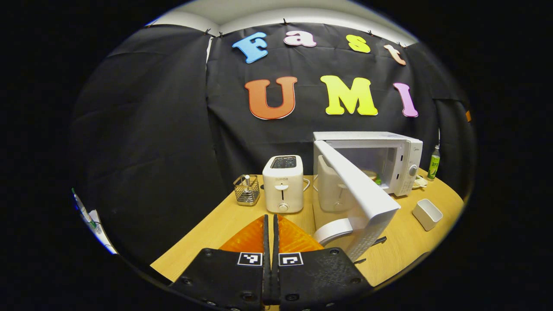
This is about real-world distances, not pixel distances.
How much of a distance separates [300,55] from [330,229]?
1.001 meters

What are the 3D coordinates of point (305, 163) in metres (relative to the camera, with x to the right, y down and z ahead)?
(0.174, 0.040, 0.791)

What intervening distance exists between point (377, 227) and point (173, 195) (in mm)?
808

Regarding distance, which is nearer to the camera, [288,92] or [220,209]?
[220,209]

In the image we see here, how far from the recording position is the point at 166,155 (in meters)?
0.534

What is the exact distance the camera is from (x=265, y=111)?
0.753m

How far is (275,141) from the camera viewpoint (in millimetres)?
784

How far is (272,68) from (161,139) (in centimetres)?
77.7

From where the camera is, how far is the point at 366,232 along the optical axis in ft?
0.247

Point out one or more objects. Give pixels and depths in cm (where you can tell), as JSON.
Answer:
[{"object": "microwave oven door", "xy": [358, 194], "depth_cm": 9.7}, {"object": "white rectangular dish", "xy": [427, 213]}, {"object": "white toaster", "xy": [283, 183], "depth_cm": 38.5}, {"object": "wire basket", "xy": [246, 189]}, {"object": "white microwave oven", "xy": [389, 160], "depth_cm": 39.4}, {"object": "green bottle", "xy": [433, 162]}]

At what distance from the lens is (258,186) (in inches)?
20.52

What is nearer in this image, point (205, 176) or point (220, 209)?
point (220, 209)

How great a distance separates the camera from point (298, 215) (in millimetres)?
400

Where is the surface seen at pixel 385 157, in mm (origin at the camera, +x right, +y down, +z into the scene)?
(437, 2, 421)

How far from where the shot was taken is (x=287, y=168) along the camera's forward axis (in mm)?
418

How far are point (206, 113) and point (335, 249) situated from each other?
87.2cm

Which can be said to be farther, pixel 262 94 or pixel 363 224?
pixel 262 94

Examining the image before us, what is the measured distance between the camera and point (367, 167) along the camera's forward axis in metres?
0.506
